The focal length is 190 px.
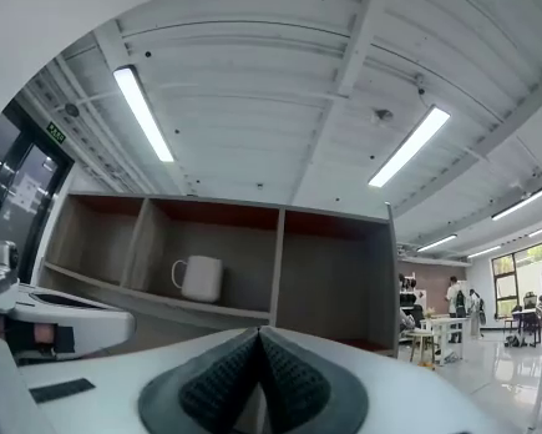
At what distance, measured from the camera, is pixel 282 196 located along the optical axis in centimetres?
352.0

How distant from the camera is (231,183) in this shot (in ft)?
10.800

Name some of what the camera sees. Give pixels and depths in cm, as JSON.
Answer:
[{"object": "mug", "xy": [199, 278], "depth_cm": 35.5}]

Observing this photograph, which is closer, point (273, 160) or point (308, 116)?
point (308, 116)

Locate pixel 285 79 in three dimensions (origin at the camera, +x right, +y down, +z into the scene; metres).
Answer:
(0.153, -1.310, 1.597)

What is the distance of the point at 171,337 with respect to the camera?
376 mm

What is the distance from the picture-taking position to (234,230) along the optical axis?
50.0 cm

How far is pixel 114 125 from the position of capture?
2044mm

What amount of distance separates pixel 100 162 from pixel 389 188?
5.026 meters

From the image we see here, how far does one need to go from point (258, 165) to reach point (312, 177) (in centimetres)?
81.1

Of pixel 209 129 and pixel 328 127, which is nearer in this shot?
pixel 328 127

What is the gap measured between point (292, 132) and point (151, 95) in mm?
1693

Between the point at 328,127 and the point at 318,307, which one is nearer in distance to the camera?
the point at 318,307

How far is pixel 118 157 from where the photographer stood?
8.116 feet

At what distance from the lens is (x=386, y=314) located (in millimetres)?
335

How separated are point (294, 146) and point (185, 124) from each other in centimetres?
142.3

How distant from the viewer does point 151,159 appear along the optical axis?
2726mm

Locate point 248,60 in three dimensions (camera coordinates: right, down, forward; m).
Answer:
(-0.182, -1.419, 1.447)
